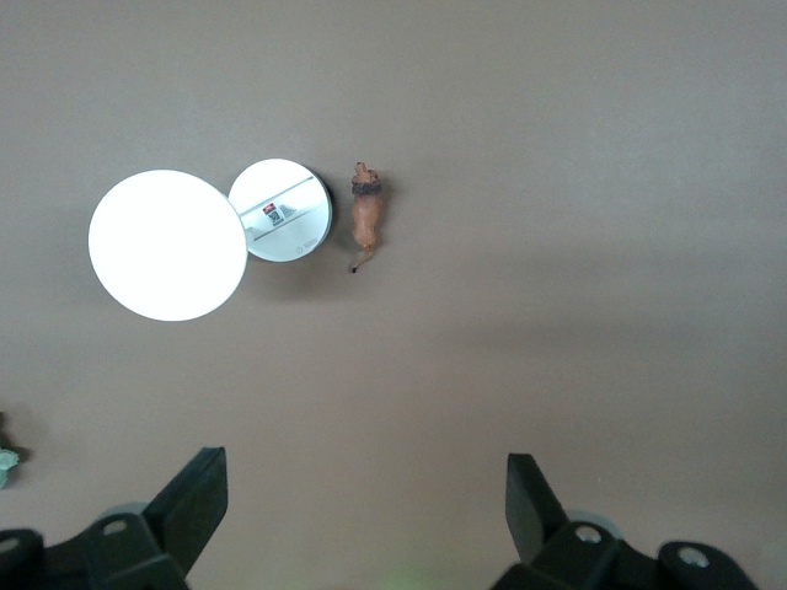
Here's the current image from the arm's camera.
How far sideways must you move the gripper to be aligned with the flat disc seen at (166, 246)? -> Left: 17.1 cm.
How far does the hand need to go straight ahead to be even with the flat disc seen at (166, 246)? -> Around 21.5 cm.
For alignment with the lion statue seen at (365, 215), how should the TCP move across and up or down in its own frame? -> Left: 2.6 cm, then up: 12.4 cm.
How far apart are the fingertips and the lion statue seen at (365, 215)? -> Around 40.0 cm.
